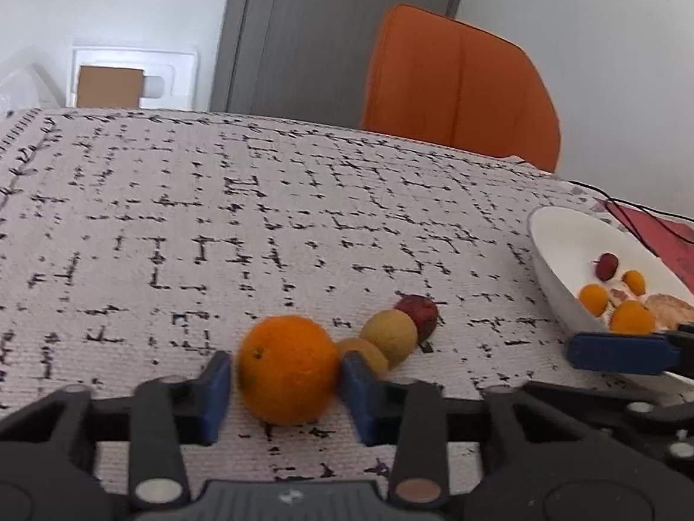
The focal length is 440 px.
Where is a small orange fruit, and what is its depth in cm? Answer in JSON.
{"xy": [288, 362], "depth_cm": 14.5}
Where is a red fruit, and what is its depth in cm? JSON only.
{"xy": [421, 309], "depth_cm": 21.5}
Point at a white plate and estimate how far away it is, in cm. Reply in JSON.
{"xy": [569, 239], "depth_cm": 32.4}
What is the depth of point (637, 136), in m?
0.816
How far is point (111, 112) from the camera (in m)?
0.383
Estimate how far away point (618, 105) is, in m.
0.863
